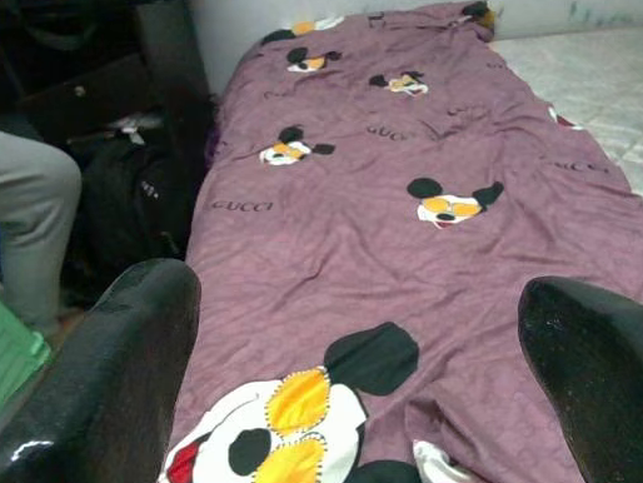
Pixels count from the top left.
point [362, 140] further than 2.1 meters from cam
no
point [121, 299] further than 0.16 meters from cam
no
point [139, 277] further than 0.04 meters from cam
yes
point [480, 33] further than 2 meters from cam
no
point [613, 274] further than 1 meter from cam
no
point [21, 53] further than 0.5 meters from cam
yes
